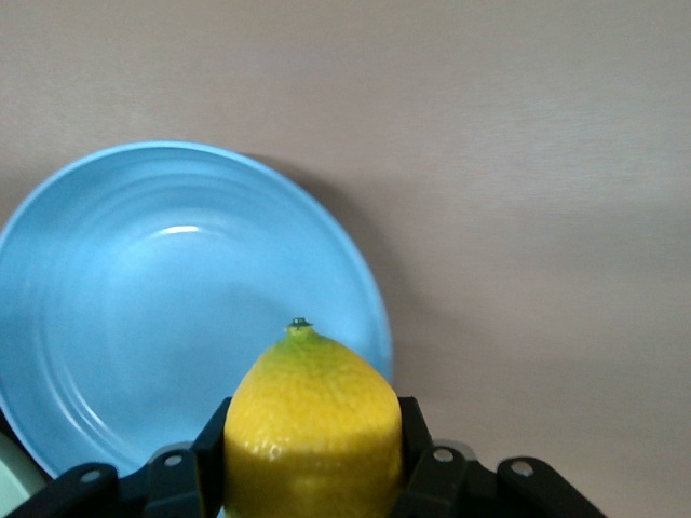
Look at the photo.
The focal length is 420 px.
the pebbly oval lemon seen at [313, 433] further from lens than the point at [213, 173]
Nope

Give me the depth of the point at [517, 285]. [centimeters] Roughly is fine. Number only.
20

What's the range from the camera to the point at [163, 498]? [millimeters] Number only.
91

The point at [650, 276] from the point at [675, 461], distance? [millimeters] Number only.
98

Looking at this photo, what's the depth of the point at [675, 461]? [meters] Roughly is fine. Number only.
0.21

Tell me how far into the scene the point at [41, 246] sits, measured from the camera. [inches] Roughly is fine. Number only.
8

